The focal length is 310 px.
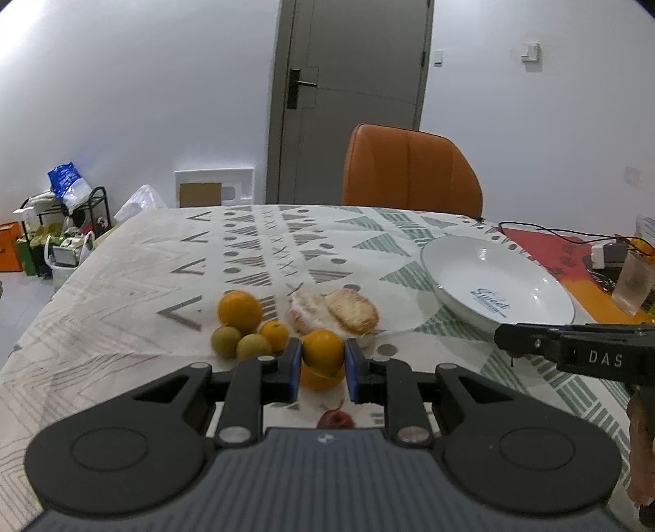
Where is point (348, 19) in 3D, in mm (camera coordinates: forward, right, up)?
(1261, 134, 1427)

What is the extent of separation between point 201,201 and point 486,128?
1528 mm

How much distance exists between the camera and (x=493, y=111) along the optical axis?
1060mm

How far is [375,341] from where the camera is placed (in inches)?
10.47

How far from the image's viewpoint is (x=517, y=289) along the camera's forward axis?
358 mm

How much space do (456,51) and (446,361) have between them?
5.540 feet

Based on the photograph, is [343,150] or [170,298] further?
[343,150]

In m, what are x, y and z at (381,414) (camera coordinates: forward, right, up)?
(0.200, 0.041, -0.101)

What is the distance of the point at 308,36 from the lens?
1.286 metres

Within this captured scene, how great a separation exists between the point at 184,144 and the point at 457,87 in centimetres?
150.7

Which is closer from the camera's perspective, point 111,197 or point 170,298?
point 170,298

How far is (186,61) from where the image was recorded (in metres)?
1.217

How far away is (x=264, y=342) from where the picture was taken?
0.728 feet

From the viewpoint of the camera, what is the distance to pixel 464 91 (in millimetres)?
1217

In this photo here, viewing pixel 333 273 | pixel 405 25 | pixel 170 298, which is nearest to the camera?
pixel 170 298

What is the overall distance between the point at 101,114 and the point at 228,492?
1983 mm

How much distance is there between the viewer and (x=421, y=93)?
1558 mm

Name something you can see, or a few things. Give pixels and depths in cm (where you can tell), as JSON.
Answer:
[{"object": "plastic-wrapped fruit", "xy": [332, 313], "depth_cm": 27.5}, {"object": "patterned tablecloth", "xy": [164, 266], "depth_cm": 33.2}, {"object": "orange chair", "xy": [412, 172], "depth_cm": 85.3}, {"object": "small red apple", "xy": [336, 418], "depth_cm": 17.5}, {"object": "glass", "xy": [635, 282]}, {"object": "red-orange mat", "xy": [545, 246], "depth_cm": 56.8}]
